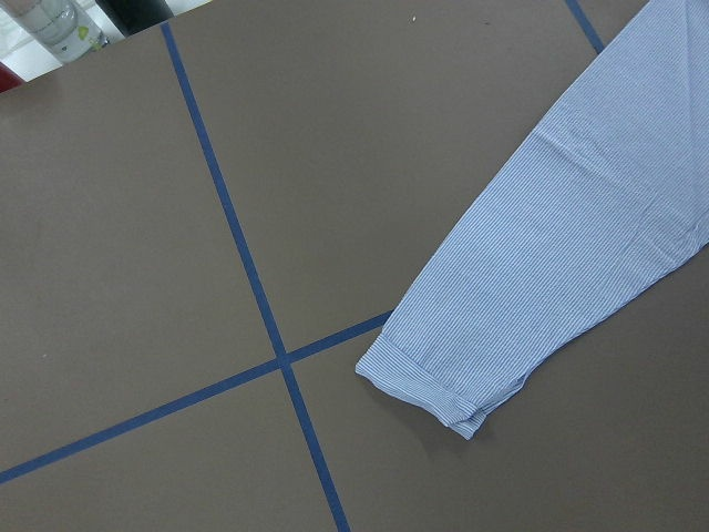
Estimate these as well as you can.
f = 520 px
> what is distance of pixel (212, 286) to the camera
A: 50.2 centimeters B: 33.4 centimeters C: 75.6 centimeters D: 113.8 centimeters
A
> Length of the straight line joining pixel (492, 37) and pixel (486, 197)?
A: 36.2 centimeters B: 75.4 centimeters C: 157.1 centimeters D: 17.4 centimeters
D
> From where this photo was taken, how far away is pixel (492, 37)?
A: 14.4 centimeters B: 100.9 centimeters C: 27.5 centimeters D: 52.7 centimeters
D
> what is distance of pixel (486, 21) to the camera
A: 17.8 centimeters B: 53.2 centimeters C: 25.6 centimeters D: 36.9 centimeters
B
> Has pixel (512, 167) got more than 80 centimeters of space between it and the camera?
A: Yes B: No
B
